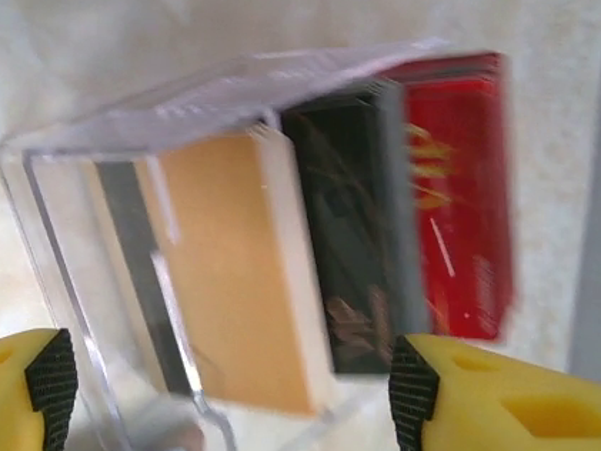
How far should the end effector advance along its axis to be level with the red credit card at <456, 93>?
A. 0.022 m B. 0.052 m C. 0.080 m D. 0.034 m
C
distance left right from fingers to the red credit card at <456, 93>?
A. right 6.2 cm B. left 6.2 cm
A
